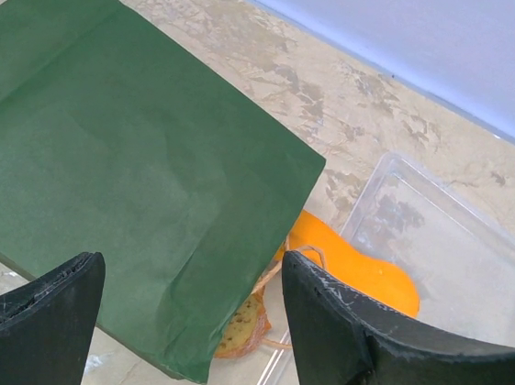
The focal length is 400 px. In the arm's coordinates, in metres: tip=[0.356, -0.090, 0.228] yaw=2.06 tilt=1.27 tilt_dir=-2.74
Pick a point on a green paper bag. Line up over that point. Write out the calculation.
Green paper bag: at (66, 136)
Where the gripper would land: (152, 299)
Offset right in the picture ≈ -0.066 m
Offset up in the picture ≈ 0.104 m
Picture right, in the arm's axes = (cos(yaw), sin(yaw)) = (cos(2.06), sin(2.06)) = (-0.470, 0.883)
Picture up, in the arm's axes = (-sin(yaw), cos(yaw)) = (-0.883, -0.470)
Move = offset right × picture right + offset up × picture up = -0.066 × (-0.470, 0.883) + 0.104 × (-0.883, -0.470) = (-0.061, -0.107) m
Target = tip + move = (0.356, -0.090) + (-0.061, -0.107) = (0.295, -0.197) m
Distance to move = √((-0.061)² + (-0.107)²) = 0.123 m
Lined up before moving (within 0.02 m)? 0.123 ≥ 0.02, so no
